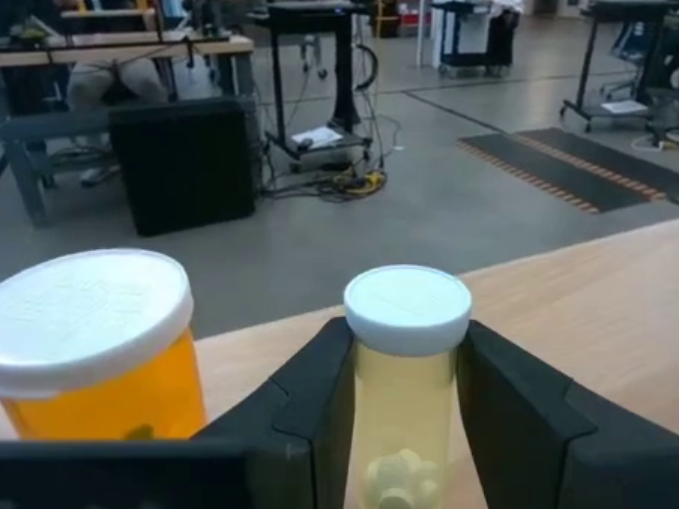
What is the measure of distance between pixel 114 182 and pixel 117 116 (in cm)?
89.4

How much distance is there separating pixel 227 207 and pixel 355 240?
2.264ft

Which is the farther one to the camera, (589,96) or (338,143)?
(589,96)

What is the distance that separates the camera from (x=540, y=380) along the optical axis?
0.073 metres

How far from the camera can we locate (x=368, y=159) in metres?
3.203

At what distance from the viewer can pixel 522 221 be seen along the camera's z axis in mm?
2441

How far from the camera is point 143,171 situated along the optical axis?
90.24 inches

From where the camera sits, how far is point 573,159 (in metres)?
3.129

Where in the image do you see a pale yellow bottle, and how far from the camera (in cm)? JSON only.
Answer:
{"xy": [401, 386], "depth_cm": 9.9}

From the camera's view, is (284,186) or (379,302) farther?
(284,186)

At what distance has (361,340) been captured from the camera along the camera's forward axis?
0.321 ft

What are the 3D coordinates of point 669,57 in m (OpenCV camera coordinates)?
(2.605, -1.556, 3.692)

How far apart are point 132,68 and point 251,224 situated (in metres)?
1.478

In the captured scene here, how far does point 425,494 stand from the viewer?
0.111m

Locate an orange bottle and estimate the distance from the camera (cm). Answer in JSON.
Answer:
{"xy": [95, 362], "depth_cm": 9.2}

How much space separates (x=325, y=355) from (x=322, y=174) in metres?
2.976

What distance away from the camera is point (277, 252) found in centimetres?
226.1

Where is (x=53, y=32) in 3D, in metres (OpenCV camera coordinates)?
(-1.380, -1.074, 2.394)

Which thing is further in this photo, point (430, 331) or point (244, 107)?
point (244, 107)
